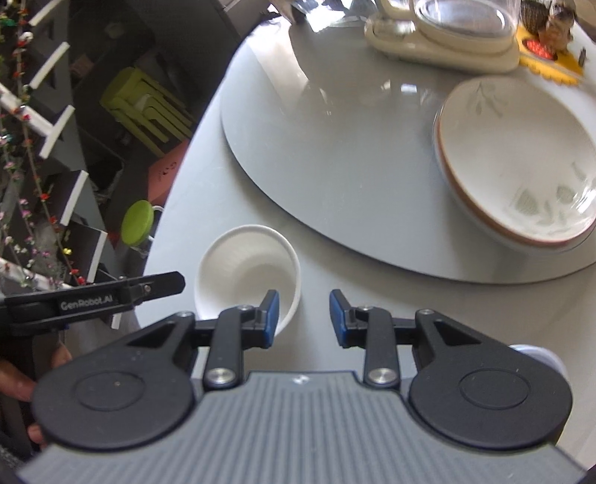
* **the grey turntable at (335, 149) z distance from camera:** 0.304 m.
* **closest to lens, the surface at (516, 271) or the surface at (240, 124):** The surface at (516, 271).
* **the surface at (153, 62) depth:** 1.587 m.
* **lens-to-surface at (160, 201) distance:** 1.405 m.
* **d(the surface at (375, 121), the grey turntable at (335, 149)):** 0.060 m.
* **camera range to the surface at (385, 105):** 0.303 m.
